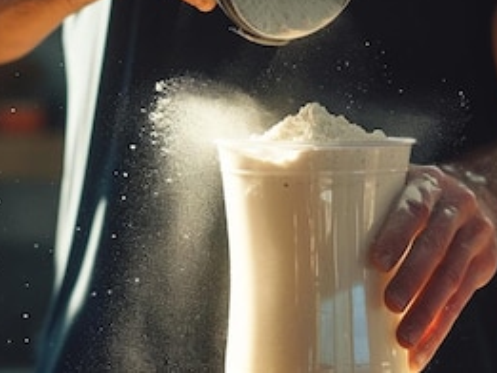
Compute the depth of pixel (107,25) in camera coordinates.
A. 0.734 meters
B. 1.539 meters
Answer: B
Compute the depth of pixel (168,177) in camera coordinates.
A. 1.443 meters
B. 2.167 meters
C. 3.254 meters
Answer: A
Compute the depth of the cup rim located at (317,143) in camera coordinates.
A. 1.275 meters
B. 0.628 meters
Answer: A
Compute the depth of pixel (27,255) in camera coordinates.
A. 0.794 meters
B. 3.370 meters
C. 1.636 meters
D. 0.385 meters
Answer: C
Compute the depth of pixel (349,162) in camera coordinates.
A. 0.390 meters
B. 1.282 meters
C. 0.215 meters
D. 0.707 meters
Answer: B
